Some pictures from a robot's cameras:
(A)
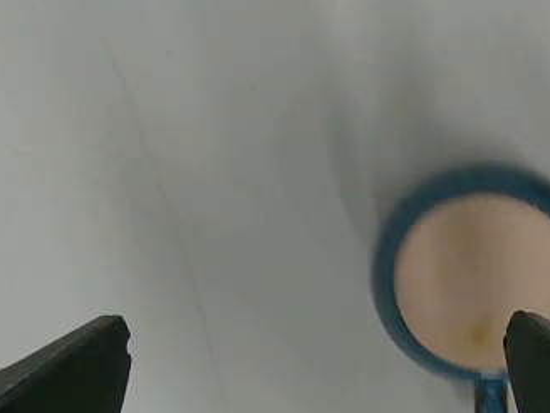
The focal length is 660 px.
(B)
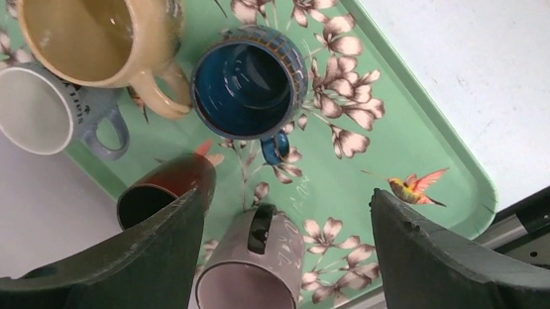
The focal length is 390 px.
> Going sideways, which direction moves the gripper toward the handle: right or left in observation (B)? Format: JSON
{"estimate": "left"}
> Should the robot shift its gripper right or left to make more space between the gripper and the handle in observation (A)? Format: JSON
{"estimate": "left"}
